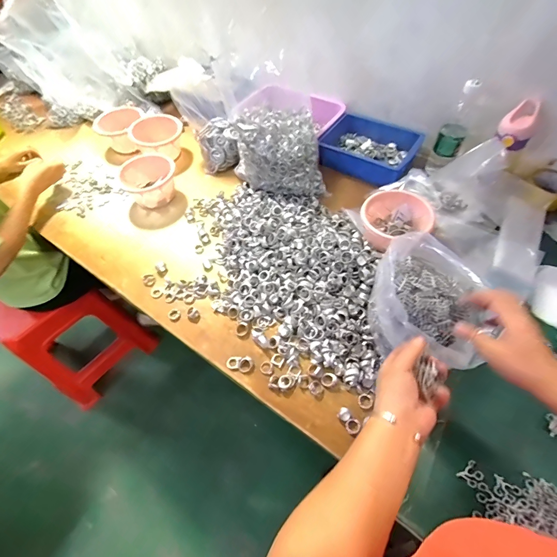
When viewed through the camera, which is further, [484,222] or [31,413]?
[31,413]

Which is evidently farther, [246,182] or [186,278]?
[246,182]

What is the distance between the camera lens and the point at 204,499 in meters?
1.098

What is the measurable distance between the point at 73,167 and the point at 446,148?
1.063 meters

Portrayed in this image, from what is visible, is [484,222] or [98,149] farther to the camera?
[98,149]

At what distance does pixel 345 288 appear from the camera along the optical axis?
2.127 feet

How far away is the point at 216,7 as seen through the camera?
1.003 meters

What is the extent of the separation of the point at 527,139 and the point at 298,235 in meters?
0.489

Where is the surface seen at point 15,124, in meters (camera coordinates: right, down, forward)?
(-0.923, -0.542, 1.134)

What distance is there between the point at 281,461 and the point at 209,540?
1.050 ft

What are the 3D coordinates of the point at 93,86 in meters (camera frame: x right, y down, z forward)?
(-0.605, -0.627, 1.054)

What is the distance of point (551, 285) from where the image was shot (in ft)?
1.908

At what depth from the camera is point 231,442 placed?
119.3 centimetres

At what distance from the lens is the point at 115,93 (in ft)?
3.520

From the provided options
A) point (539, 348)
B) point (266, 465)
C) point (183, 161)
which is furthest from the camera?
point (266, 465)

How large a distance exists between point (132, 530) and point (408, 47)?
1.554 m

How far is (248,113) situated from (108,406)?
1177 mm

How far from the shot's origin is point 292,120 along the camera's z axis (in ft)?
2.599

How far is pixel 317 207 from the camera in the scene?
0.806 metres

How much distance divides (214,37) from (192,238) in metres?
0.757

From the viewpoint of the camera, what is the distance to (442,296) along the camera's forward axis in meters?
0.516

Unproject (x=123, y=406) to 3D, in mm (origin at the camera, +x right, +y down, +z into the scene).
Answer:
(-603, 501, 1259)

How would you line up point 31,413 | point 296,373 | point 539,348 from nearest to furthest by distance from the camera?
point 539,348, point 296,373, point 31,413
